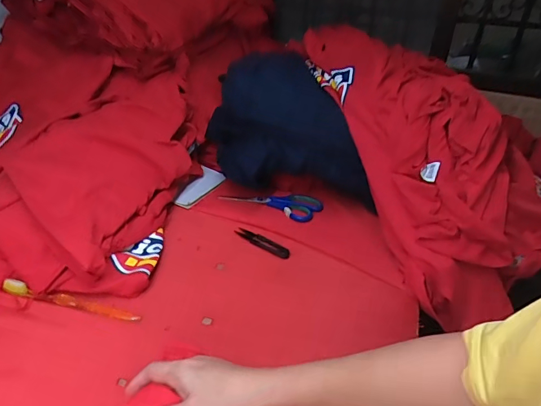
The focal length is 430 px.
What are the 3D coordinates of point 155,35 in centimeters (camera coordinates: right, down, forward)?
(-21.8, -31.7, 81.0)

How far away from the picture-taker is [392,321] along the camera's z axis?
58.0cm

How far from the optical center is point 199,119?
2.624 ft

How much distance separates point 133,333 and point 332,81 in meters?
0.523

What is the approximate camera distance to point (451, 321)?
617mm

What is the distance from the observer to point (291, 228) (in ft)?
2.321

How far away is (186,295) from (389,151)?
0.367 m

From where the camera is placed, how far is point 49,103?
783 millimetres

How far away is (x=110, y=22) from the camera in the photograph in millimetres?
804

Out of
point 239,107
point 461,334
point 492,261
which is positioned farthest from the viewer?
point 239,107

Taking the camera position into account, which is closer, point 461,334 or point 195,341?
point 461,334

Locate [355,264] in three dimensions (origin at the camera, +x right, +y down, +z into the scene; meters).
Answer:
(0.131, 0.094, 0.656)

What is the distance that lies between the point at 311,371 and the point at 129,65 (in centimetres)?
67.7

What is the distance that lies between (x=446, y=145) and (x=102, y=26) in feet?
2.159

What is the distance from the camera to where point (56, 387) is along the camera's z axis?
0.461 meters

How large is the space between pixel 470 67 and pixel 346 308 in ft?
3.052

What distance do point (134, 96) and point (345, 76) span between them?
14.44 inches

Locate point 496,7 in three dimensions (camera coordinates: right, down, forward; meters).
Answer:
(0.592, -0.511, 1.116)

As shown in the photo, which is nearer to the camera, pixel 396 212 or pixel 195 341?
pixel 195 341

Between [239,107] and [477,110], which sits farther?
[239,107]

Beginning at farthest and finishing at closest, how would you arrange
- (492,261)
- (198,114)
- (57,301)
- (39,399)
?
(198,114) > (492,261) > (57,301) > (39,399)

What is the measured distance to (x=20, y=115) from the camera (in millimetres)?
769

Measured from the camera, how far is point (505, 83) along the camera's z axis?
4.014ft
